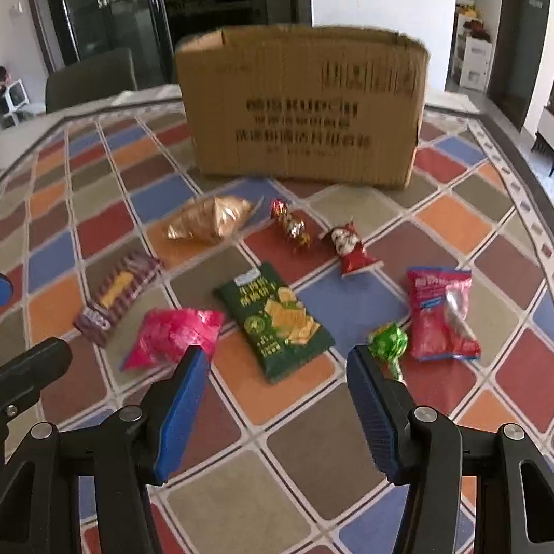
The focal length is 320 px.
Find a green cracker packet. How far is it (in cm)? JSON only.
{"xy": [277, 324], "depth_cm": 21.7}
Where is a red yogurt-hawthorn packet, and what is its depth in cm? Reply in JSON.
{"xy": [441, 333], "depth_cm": 19.7}
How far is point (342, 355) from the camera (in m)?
0.210
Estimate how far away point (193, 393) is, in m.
0.092
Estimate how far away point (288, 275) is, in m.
0.256
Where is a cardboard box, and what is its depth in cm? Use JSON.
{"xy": [279, 101], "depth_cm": 26.4}
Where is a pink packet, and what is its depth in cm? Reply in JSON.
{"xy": [167, 331], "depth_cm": 19.4}
